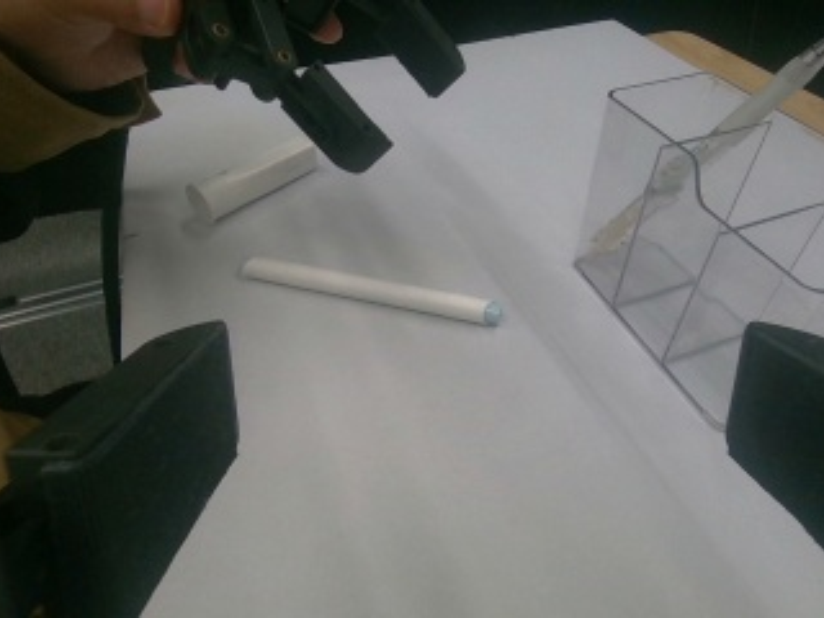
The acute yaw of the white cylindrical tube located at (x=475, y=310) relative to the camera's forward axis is 73°.
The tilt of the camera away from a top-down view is 45°.
